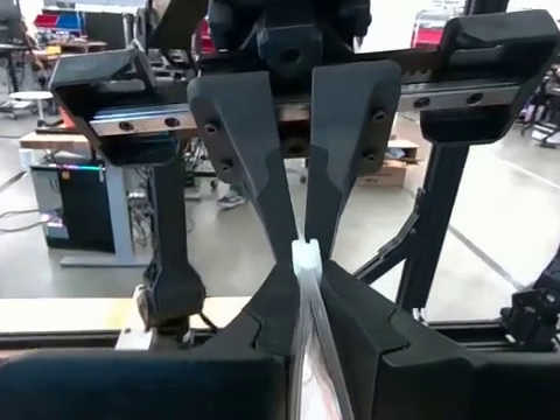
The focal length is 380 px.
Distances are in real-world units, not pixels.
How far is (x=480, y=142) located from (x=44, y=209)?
2505 mm

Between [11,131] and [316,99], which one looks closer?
[316,99]

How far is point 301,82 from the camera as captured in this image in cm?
14.8

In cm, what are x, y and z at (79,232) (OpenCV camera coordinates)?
(-119.0, 13.5, 221.2)

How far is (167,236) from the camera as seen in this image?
0.483 metres

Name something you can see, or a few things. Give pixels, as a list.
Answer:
- clear bag [305,259]

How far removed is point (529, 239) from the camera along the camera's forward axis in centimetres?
282.7

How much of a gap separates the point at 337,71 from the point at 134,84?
0.083m

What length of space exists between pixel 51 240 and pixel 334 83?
2.580 meters

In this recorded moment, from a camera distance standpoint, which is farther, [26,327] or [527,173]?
[527,173]

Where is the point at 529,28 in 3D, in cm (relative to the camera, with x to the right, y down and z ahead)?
(8.4, -6.1, 12.8)

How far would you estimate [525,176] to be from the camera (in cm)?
419.4

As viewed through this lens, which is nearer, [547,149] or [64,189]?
[64,189]

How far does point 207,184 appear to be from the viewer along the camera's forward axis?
351.9 centimetres

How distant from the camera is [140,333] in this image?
1.955ft

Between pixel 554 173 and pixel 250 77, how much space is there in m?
4.924

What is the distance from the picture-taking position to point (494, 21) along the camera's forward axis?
13.1 centimetres

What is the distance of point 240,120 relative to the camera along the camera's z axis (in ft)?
0.429
